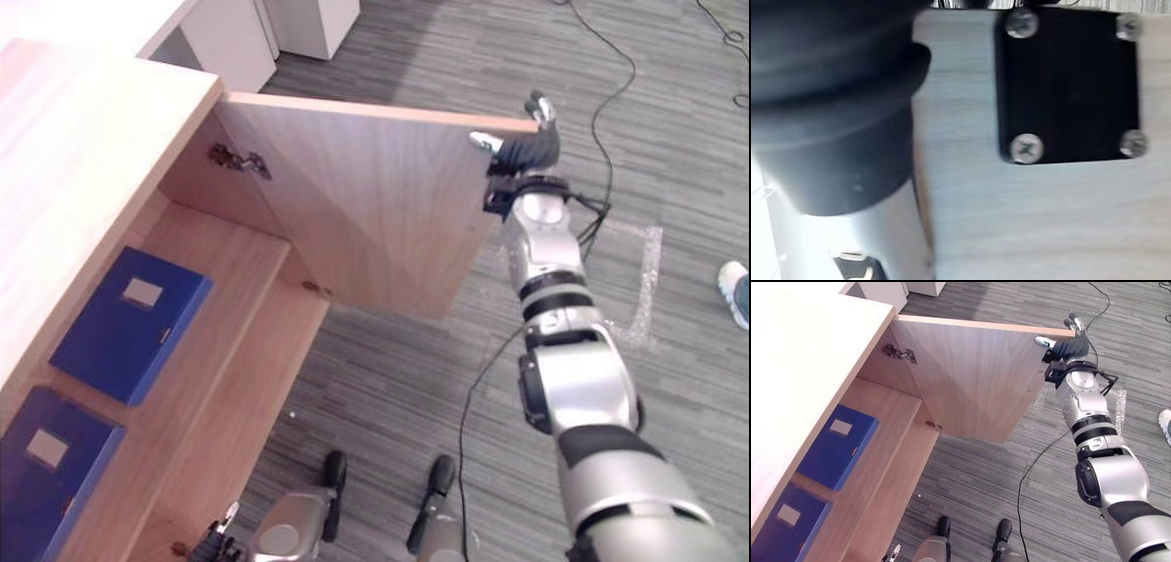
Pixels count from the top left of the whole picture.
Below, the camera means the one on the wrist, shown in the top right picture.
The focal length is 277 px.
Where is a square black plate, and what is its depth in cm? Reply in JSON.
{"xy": [1067, 84], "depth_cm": 7.7}
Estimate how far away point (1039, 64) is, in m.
0.08
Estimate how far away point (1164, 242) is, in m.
0.09
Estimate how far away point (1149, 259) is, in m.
0.09
